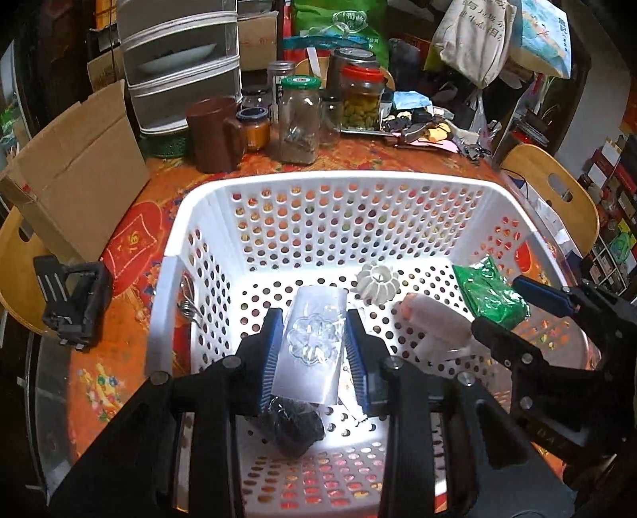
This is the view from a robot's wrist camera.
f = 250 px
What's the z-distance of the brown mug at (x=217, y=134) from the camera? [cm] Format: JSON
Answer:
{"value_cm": 32.7}
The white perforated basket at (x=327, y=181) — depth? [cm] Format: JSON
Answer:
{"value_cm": 18.4}
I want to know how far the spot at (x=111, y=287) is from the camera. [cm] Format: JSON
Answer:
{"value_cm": 23.4}
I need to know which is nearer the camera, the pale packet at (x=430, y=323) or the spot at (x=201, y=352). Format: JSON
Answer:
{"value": "spot at (x=201, y=352)"}
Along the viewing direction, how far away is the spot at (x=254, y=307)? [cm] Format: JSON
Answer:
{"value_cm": 23.1}
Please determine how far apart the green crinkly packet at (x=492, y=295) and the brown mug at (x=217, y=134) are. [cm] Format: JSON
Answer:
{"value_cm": 39.5}
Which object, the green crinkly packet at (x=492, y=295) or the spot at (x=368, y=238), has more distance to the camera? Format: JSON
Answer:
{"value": "spot at (x=368, y=238)"}
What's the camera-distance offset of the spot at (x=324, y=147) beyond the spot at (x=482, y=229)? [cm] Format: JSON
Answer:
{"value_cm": 20.3}
